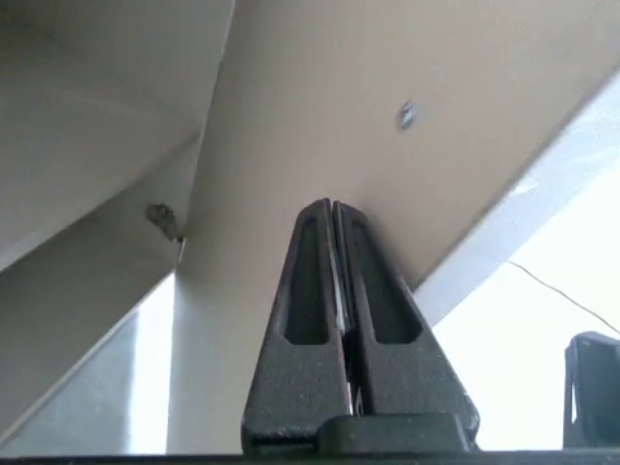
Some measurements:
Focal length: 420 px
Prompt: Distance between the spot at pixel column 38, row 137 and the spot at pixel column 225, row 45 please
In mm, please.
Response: 176 millimeters or so.

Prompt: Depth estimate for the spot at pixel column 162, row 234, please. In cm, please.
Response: Around 53.0 centimeters.

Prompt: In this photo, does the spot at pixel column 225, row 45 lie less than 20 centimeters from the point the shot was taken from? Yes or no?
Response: no

